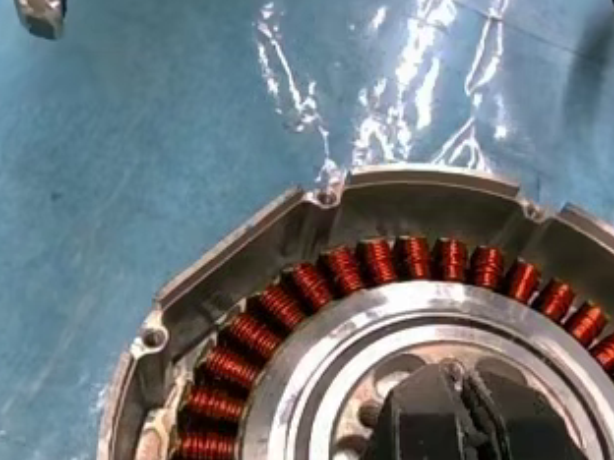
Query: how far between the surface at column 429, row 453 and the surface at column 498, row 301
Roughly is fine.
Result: Roughly 5 cm in a straight line.
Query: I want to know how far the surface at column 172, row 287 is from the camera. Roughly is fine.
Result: Its depth is about 10 cm.
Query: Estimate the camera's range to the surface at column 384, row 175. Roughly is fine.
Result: 12 cm from the camera.
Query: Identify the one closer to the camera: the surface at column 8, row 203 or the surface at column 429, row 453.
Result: The surface at column 429, row 453 is closest.
